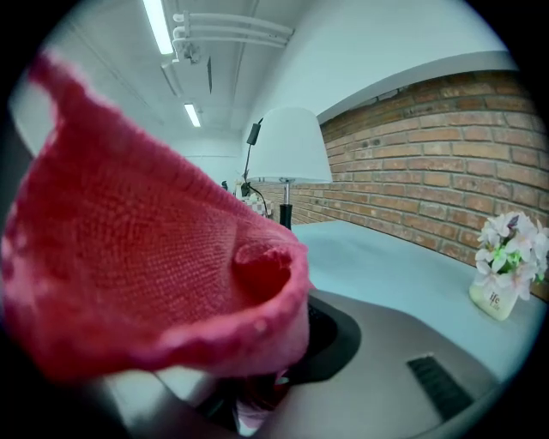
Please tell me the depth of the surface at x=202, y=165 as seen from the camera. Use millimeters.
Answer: Roughly 3580 mm.
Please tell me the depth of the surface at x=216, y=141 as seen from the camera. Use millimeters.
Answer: Roughly 3591 mm.
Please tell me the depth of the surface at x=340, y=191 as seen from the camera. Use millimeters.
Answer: Roughly 751 mm.
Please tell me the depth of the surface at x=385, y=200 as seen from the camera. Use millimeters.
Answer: Roughly 490 mm.
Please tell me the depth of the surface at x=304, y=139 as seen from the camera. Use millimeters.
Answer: Roughly 238 mm.
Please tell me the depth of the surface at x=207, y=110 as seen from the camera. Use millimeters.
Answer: Roughly 2498 mm.
